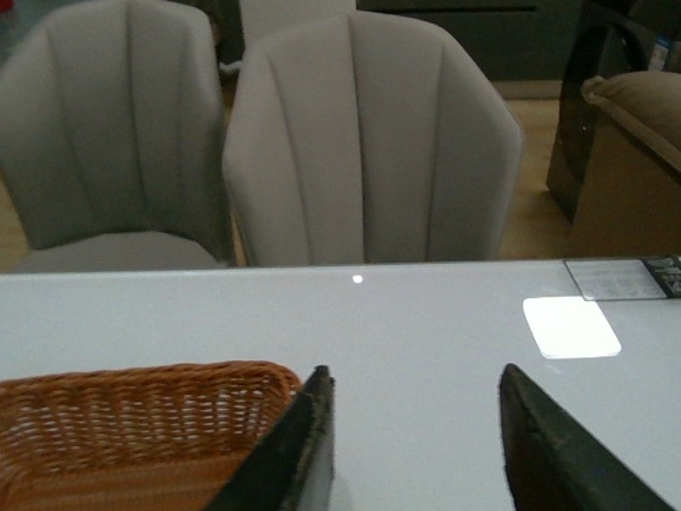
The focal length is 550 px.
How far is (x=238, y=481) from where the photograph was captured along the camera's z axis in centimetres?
7.0

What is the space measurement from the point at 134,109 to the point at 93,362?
0.681 m

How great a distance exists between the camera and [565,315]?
0.554m

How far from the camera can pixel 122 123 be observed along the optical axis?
105.8 cm

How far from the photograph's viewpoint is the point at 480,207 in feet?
3.009

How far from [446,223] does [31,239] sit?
83.1 centimetres

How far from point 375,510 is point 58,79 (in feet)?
3.267

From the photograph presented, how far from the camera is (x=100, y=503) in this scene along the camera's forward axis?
365 mm

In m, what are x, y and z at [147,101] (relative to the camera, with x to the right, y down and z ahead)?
(-0.354, -0.283, 1.029)

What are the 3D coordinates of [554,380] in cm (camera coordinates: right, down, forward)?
(19.3, 11.3, 48.4)

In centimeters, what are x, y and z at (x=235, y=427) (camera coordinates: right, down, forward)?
(-7.2, 11.9, 38.5)

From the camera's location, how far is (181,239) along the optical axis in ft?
3.804

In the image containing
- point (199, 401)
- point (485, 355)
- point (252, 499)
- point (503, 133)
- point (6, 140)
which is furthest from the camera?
point (6, 140)

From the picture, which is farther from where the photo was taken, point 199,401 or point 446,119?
point 446,119

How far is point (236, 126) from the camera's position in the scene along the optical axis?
822 millimetres

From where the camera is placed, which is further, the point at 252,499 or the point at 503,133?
the point at 503,133

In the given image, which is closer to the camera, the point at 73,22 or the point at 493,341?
the point at 493,341

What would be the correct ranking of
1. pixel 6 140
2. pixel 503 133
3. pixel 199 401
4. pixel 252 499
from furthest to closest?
pixel 6 140
pixel 503 133
pixel 199 401
pixel 252 499

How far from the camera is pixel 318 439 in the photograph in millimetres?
79

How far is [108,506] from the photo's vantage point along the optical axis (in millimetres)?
364

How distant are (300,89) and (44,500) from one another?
2.182ft

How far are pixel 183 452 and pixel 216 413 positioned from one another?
38 mm

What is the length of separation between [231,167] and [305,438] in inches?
29.83
